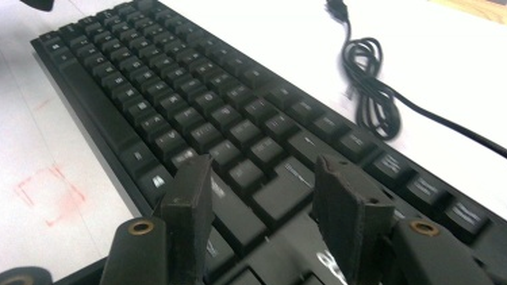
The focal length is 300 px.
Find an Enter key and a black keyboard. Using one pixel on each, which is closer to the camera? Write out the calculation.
Enter key: pixel (284, 195), depth ≈ 14.5 cm
Black keyboard: pixel (175, 99), depth ≈ 19.5 cm
Compare the depths: 14.5 < 19.5
Answer: Enter key
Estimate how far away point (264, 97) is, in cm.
19.6
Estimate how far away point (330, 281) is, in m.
0.12
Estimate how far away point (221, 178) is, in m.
0.16
